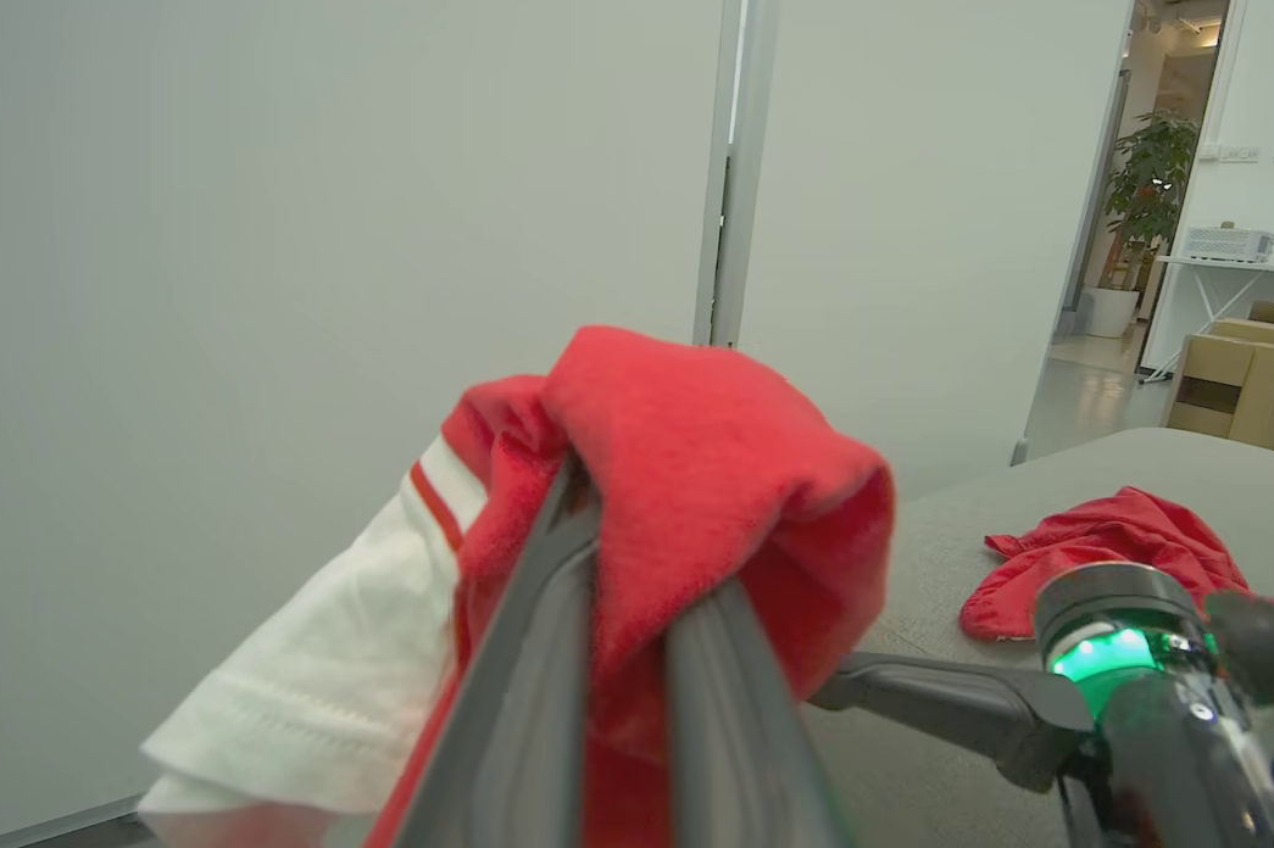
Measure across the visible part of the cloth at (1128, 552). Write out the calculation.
Real size ≈ 18.2 cm
Opposite edges: (982, 582), (1214, 535)
Size in pixels = √((1214 − 982)² + (582 − 535)²) = 237 px
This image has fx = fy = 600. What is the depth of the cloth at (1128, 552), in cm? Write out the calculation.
Depth = focal length × real size ÷ size in pixels = 600 × 18.2 ÷ 237 = 46.1 cm
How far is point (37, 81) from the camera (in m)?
0.385
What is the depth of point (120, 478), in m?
0.485
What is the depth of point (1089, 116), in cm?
111.6
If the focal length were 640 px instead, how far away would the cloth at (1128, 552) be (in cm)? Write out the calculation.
Depth = focal length × real size ÷ size in pixels = 640 × 18.2 ÷ 237 = 49.1 cm
